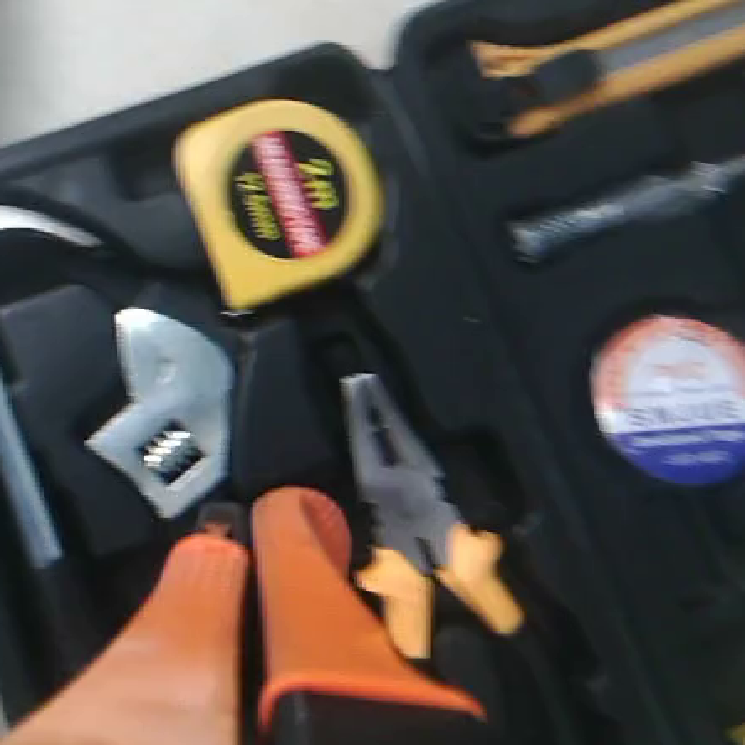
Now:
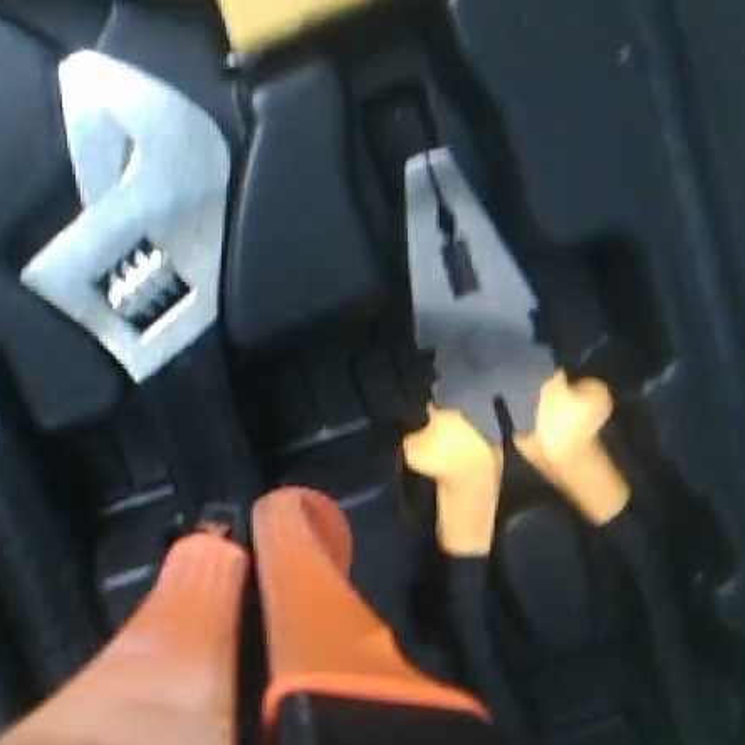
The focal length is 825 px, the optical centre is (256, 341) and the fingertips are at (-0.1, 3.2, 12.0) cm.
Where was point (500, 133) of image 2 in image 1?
[404, 364]
